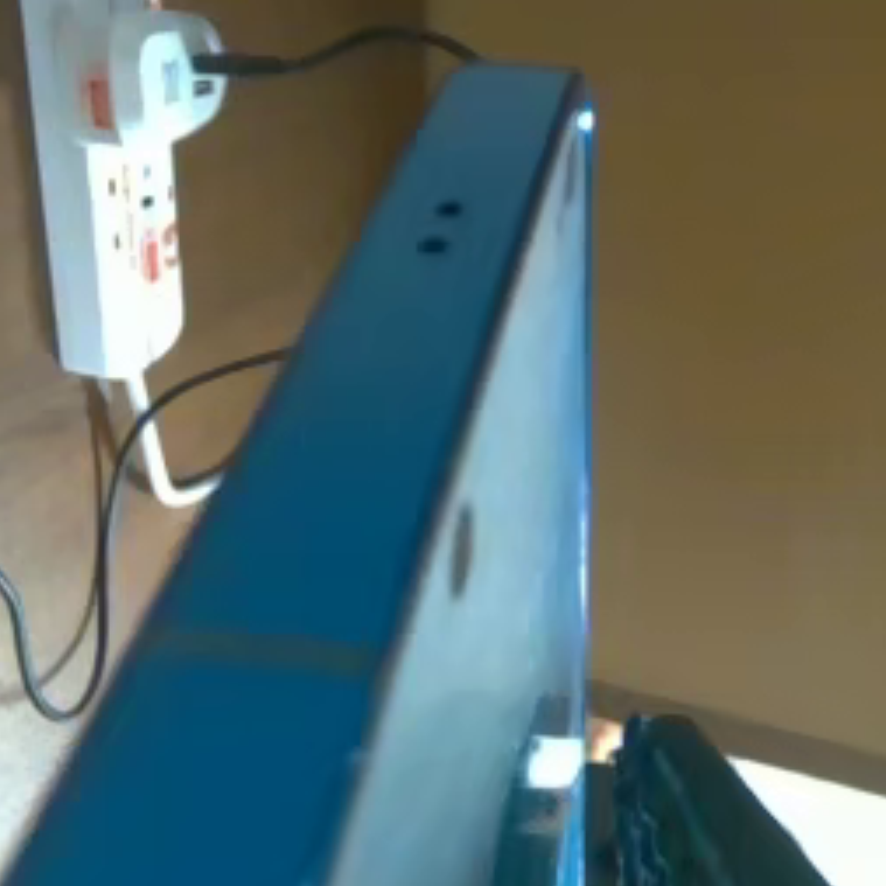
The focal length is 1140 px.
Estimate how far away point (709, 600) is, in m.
0.90
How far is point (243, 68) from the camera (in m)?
0.44
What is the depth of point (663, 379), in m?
0.85
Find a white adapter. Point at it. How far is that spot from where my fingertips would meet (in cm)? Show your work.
Where the fingertips would meet: at (518, 773), depth ~ 9.5 cm
White adapter: at (120, 92), depth ~ 41.0 cm
Ahead = object depth - fingertip depth = 41.0 - 9.5 = 31.5 cm
Right of the fingertips ~ -14.7 cm
Down from the fingertips ~ -13.4 cm
Total distance = sqrt(ahead**2 + right**2 + down**2) = sqrt(31.5**2 + (-14.7)**2 + (-13.4)**2) = 37.3 cm
